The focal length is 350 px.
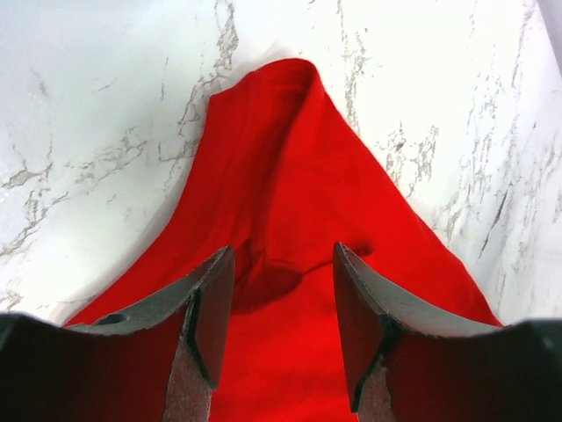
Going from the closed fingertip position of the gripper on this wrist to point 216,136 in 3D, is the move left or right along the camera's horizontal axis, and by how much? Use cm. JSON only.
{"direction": "left", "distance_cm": 3.5}

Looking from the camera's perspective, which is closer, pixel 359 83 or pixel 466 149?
pixel 359 83

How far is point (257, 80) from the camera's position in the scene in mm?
187

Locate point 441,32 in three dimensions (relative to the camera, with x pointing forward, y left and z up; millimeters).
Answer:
(288, -131, 152)

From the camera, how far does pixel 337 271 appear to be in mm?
138

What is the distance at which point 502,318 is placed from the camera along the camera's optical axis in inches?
16.61

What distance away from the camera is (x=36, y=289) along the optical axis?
15.1cm

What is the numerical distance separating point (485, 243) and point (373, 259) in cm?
19.6

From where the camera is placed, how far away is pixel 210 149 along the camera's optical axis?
0.182 metres

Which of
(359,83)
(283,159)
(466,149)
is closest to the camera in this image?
(283,159)

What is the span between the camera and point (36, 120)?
0.472 ft

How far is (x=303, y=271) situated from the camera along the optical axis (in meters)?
0.216

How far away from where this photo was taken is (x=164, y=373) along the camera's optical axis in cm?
6.6

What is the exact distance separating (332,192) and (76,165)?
0.472ft

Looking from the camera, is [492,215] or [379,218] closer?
[379,218]

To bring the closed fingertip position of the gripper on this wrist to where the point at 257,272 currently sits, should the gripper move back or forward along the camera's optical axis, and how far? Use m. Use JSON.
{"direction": "forward", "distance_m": 0.050}

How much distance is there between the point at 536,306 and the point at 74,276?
0.562 metres

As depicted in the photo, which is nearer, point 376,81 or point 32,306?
point 32,306

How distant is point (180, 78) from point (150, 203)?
0.065 metres

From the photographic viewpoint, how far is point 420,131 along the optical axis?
287mm

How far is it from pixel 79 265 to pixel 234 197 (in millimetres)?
83

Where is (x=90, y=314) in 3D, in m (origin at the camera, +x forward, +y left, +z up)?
(0.159, 0.091, -0.047)

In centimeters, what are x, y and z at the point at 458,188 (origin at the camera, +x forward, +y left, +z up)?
(33.1, -16.7, 2.3)

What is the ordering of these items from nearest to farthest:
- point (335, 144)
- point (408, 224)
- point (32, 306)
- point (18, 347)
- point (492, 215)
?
1. point (18, 347)
2. point (32, 306)
3. point (335, 144)
4. point (408, 224)
5. point (492, 215)

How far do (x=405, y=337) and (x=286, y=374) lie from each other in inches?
6.99

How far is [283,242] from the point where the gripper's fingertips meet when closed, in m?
0.058

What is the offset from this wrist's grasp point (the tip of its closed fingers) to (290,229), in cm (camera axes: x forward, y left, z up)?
(6.0, -0.4, 0.8)
